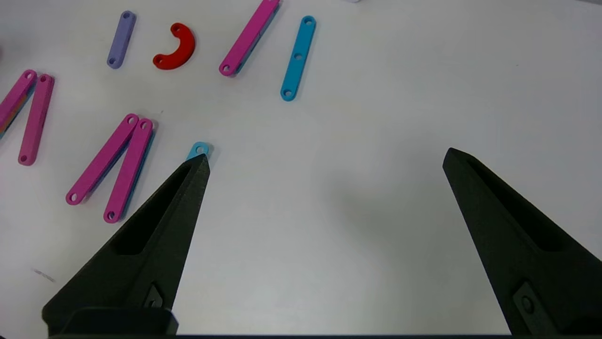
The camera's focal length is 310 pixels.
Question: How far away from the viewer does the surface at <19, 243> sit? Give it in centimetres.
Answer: 36.6 centimetres

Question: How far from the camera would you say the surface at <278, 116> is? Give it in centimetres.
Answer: 36.4 centimetres

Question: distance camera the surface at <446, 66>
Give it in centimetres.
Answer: 35.4 centimetres

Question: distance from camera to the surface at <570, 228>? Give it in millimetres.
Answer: 297 millimetres

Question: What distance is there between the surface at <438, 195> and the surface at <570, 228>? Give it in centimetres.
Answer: 12.6 centimetres

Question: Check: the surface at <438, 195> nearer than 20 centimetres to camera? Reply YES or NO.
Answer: NO

